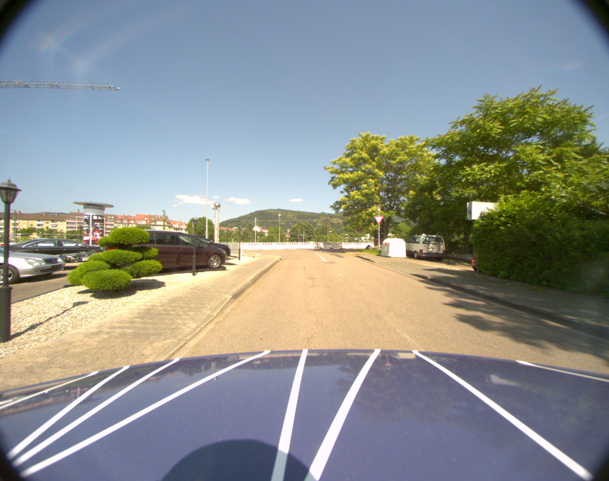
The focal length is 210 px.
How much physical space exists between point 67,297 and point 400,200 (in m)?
27.2

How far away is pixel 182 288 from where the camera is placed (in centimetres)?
685

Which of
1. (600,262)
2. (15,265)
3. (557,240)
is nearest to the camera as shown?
(600,262)

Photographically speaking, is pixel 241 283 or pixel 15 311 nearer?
pixel 15 311

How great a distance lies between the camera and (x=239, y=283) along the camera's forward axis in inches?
311

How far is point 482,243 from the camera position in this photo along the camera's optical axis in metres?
8.19

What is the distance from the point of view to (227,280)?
8324mm

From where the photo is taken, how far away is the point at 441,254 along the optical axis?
50.1 feet

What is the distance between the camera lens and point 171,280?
25.4 ft

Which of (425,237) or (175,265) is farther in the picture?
(425,237)

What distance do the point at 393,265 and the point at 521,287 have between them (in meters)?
6.93

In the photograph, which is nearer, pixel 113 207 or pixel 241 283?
pixel 241 283

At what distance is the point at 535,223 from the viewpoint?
249 inches

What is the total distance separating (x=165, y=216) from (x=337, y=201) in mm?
53886

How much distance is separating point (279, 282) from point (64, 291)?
240 inches

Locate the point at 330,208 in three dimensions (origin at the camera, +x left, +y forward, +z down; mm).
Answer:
(-3192, 27900, -4457)

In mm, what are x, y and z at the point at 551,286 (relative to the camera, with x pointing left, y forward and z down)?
(-6895, 6009, 1237)

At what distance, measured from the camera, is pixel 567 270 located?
5606 millimetres

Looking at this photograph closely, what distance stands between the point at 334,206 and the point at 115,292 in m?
25.3

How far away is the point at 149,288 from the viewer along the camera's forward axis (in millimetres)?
6544

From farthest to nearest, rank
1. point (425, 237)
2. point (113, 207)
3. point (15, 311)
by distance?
point (113, 207) → point (425, 237) → point (15, 311)

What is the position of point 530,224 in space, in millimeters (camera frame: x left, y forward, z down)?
(-7214, 6851, -576)

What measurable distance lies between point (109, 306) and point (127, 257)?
1.21 m
